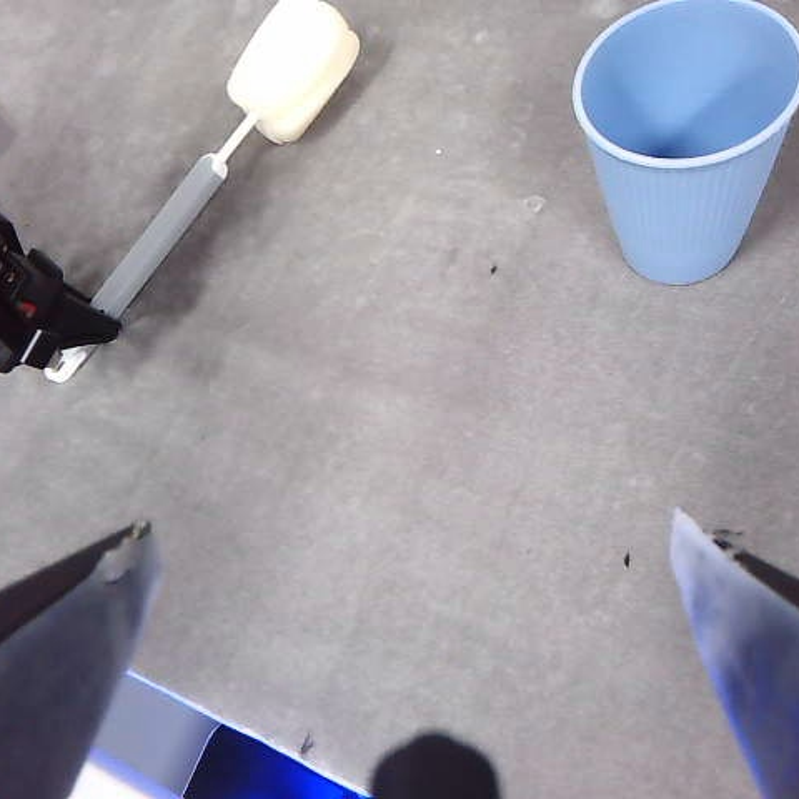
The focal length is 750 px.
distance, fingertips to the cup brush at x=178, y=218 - 14.9 inches
